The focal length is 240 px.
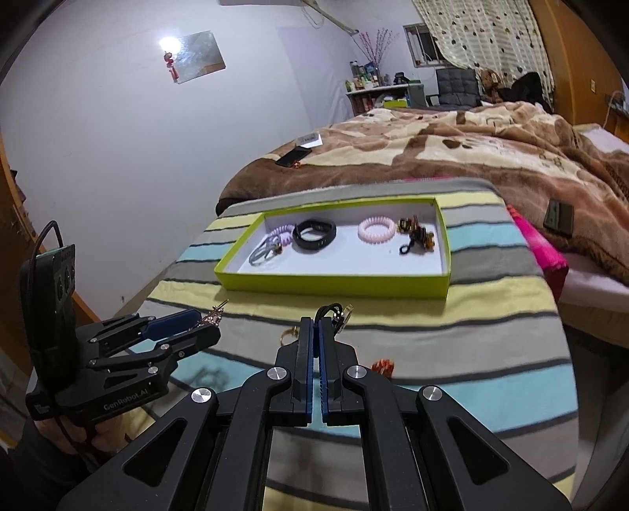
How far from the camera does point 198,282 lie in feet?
1.166

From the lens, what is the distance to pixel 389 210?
0.322 m

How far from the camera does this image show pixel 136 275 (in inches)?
51.19

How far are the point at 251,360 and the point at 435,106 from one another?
7.893ft

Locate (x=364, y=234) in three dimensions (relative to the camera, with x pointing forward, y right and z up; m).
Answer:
(0.308, 0.067, 0.038)

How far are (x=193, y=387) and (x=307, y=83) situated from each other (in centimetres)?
237.1

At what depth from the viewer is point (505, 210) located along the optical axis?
268mm

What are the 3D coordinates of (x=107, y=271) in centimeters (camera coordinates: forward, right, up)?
(113.6, -132.0, -4.9)

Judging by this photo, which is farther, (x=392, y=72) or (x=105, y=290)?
(x=392, y=72)

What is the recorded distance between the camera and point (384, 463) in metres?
0.041

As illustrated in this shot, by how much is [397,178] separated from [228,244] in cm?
44.0

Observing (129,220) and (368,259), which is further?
(129,220)

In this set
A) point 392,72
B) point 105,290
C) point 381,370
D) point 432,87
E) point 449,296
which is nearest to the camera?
point 381,370

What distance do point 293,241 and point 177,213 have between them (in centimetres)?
139.6

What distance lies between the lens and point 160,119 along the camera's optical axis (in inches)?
43.08

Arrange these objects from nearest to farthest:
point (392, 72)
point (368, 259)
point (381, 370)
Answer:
point (381, 370)
point (368, 259)
point (392, 72)

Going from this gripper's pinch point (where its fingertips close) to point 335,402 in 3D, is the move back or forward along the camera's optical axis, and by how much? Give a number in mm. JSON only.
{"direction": "back", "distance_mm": 60}

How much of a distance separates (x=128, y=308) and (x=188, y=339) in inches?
62.78

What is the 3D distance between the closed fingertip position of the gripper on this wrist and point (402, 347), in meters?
0.099

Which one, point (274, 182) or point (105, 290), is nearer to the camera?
point (274, 182)

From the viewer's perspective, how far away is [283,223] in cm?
39.4

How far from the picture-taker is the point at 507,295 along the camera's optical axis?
0.578ft

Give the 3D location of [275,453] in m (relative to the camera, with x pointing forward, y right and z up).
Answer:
(0.141, -0.029, -0.144)

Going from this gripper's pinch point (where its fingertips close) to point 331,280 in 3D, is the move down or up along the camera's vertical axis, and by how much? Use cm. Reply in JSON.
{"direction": "up", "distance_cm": 2.1}

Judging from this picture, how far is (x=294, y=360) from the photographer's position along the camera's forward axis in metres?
0.090

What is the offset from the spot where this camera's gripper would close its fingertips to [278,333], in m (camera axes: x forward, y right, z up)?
(0.107, -0.035, -0.033)

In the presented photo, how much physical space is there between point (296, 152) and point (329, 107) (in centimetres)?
155.1
